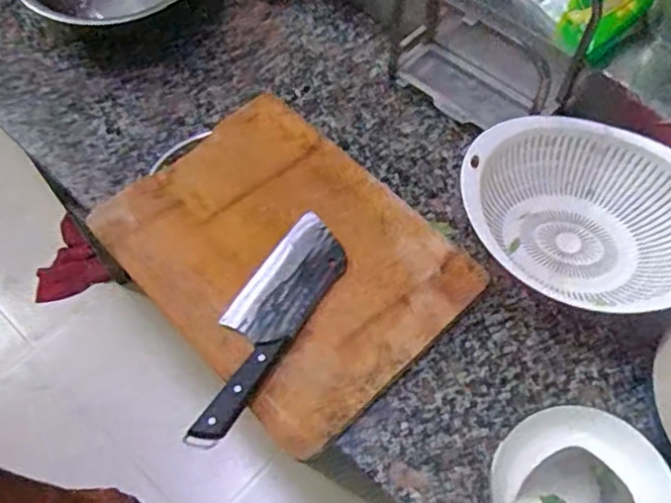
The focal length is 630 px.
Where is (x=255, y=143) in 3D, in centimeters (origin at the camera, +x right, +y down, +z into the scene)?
(-10.2, -13.9, 81.1)

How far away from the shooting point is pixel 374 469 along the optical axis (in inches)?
25.19

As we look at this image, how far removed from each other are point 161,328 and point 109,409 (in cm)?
20.9

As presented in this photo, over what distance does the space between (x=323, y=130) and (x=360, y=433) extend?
40.0 centimetres

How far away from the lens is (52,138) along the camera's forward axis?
0.830 meters

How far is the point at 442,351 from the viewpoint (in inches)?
27.54

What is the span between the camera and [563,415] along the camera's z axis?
0.633m

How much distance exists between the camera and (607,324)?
703 mm

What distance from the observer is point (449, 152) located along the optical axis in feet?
2.687

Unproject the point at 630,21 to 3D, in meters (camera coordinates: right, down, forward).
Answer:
(0.343, -0.267, 0.732)

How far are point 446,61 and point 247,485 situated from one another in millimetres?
940

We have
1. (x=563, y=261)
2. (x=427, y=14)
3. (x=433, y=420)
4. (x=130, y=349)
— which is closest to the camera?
(x=433, y=420)

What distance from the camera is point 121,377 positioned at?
4.677ft

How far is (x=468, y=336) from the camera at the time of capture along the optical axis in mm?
706

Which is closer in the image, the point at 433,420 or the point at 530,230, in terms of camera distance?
the point at 433,420

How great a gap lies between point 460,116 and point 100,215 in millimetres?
474

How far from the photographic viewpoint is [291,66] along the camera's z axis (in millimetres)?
896

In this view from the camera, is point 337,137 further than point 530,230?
Yes

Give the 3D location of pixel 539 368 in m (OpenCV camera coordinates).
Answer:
(0.224, 0.128, 0.690)

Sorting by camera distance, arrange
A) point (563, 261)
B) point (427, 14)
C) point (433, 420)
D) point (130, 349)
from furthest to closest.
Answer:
point (130, 349), point (427, 14), point (563, 261), point (433, 420)

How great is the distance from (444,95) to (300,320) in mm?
373

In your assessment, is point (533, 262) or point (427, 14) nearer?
point (533, 262)

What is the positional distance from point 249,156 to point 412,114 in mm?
226
